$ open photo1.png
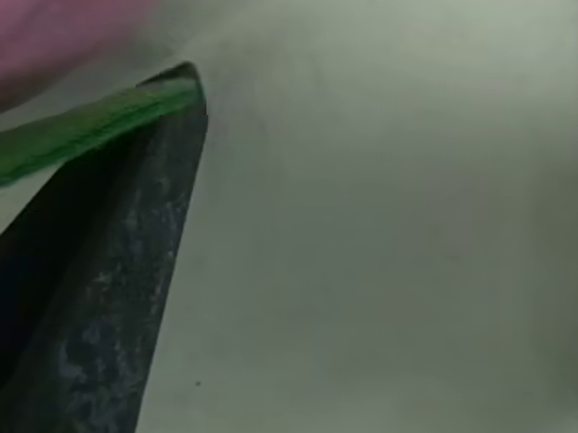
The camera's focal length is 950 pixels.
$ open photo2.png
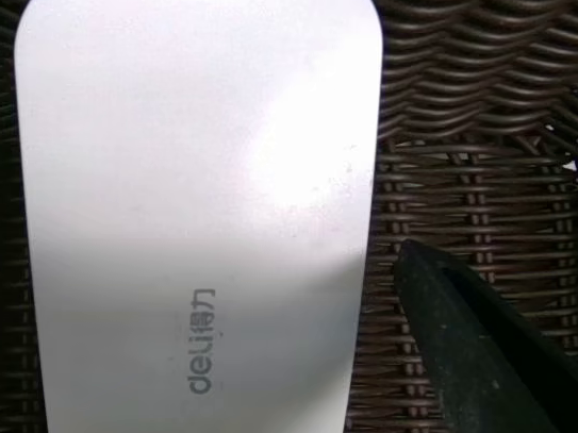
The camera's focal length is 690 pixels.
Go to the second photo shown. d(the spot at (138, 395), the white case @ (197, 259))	2.9cm
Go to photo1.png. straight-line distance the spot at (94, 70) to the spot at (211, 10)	1.9cm
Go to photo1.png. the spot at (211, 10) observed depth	13.3cm
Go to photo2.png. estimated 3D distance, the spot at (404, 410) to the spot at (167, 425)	9.3cm
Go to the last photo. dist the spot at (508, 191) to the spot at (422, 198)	2.7cm
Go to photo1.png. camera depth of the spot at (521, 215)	13.5cm
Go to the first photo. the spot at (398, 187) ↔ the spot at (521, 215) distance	1.8cm
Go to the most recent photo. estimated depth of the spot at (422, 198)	21.6cm
